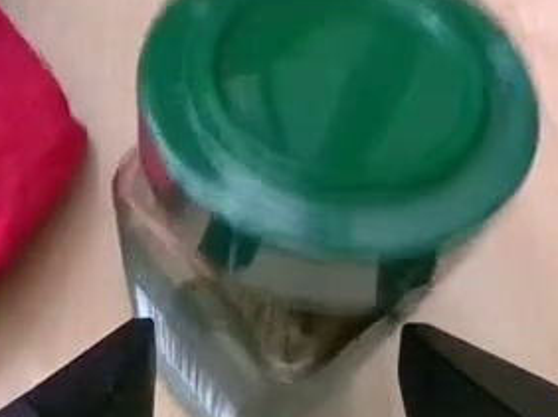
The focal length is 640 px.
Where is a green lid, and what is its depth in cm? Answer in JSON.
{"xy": [341, 103], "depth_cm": 6.8}
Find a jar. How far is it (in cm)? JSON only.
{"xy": [327, 159], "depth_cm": 6.4}
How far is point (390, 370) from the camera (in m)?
0.17
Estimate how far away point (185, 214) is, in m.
0.07
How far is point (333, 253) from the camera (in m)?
0.06
